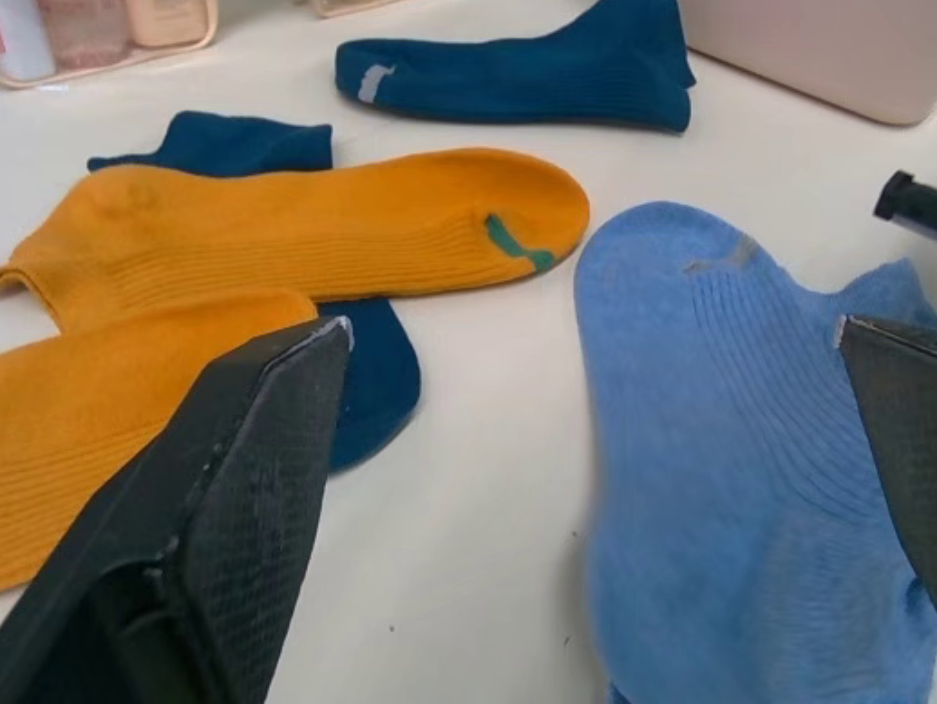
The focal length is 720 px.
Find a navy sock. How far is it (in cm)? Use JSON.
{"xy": [203, 143], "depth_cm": 31.5}
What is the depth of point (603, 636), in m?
0.178
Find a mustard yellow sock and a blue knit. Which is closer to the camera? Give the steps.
Mustard yellow sock: at (140, 237), depth: about 27.1 cm
Blue knit: at (614, 66), depth: about 38.0 cm
Comparison: 27.1 < 38.0
Answer: mustard yellow sock
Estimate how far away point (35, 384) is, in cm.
21.3
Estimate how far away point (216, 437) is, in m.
0.065
